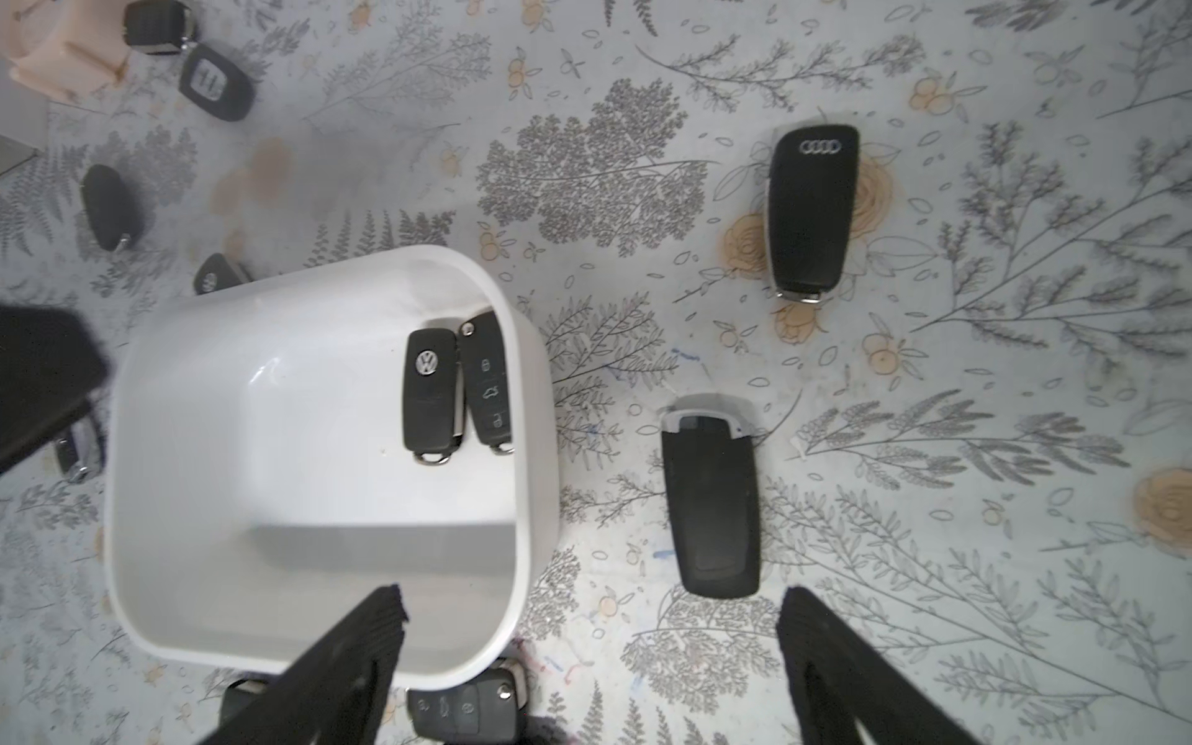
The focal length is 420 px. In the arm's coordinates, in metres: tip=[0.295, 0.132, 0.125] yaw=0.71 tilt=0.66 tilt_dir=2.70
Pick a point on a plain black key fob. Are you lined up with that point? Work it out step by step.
Plain black key fob: at (709, 496)
Spot straight below the gripper: (661, 516)
Offset right in the picture ≈ 0.024 m
Offset up in the picture ≈ 0.012 m
Picture right, in the arm's axes = (cos(yaw), sin(yaw)) = (cos(0.71), sin(0.71)) = (0.758, 0.652)
Picture up, in the arm's axes = (-sin(yaw), cos(yaw)) = (-0.652, 0.758)
Move = offset right × picture right + offset up × picture up = 0.024 × (0.758, 0.652) + 0.012 × (-0.652, 0.758) = (0.010, 0.025) m
New position = tip + move = (0.295, 0.132) + (0.010, 0.025) = (0.305, 0.157) m
Distance to move = √(0.010² + 0.025²) = 0.027 m
Lined up (within 0.02 m)? 0.027 ≥ 0.02, so no
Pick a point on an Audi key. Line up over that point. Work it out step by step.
Audi key: at (810, 212)
Spot straight below the gripper: (661, 516)
Offset right in the picture ≈ 0.067 m
Offset up in the picture ≈ 0.124 m
Picture right, in the arm's axes = (cos(yaw), sin(yaw)) = (cos(0.71), sin(0.71)) = (0.758, 0.652)
Picture up, in the arm's axes = (-sin(yaw), cos(yaw)) = (-0.652, 0.758)
Move = offset right × picture right + offset up × picture up = 0.067 × (0.758, 0.652) + 0.124 × (-0.652, 0.758) = (-0.030, 0.138) m
New position = tip + move = (0.295, 0.132) + (-0.030, 0.138) = (0.265, 0.270) m
Distance to move = √((-0.030)² + 0.138²) = 0.141 m
Lined up before the move (within 0.02 m)? 0.141 ≥ 0.02, so no
